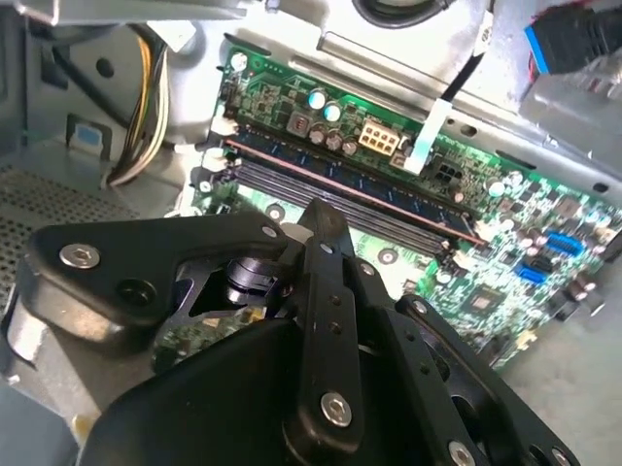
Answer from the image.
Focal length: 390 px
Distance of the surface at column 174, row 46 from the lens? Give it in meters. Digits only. 0.169
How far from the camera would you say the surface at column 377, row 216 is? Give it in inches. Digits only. 8.7
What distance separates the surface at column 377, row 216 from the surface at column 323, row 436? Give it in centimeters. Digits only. 17.1
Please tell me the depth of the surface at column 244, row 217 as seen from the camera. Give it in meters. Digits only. 0.112
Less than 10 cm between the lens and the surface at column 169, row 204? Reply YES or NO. NO
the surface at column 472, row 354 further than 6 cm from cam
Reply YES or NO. YES
